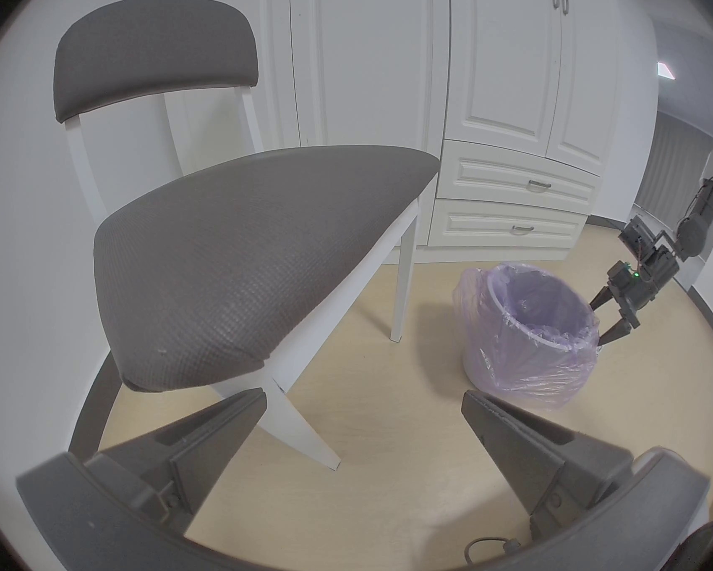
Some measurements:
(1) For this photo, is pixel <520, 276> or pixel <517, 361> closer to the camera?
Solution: Pixel <517, 361>
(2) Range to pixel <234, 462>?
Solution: Approximately 32.9 centimeters
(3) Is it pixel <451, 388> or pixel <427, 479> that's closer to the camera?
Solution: Pixel <427, 479>
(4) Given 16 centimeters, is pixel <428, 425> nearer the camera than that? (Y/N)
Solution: N
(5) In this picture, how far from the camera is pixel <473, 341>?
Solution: Approximately 34.9 centimeters
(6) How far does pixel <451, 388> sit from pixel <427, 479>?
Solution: Approximately 20.5 centimeters
